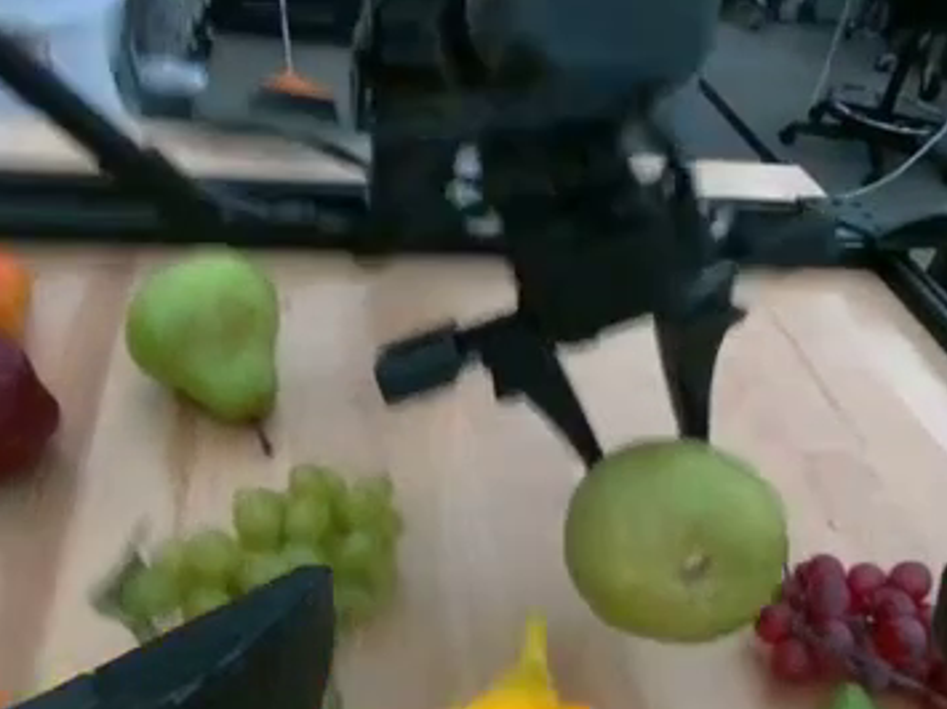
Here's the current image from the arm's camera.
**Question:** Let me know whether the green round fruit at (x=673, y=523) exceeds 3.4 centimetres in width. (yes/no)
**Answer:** yes

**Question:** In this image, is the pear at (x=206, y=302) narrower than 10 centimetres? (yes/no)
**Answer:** yes

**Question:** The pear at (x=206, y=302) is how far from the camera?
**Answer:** 412 millimetres

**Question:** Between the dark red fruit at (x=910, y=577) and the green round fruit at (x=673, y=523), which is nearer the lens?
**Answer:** the green round fruit

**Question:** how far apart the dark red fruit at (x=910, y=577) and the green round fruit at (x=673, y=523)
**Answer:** 147 millimetres

